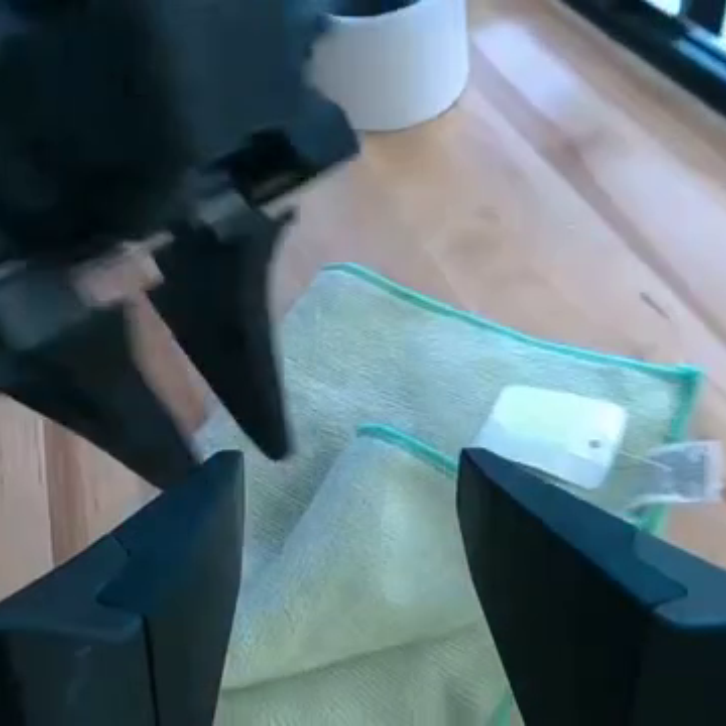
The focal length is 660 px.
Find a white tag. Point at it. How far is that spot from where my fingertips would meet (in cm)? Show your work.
Where the fingertips would meet: pixel (355, 477), depth ≈ 10.9 cm
White tag: pixel (555, 430), depth ≈ 27.7 cm
Ahead = object depth - fingertip depth = 27.7 - 10.9 = 16.8 cm
Right of the fingertips ≈ 10.1 cm
Down from the fingertips ≈ 0.9 cm
Distance = √(ahead² + right² + down²) = √(16.8² + 10.1² + 0.9²) = 19.6 cm
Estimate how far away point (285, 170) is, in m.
0.19
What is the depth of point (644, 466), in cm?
25.9
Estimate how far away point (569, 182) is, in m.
0.36
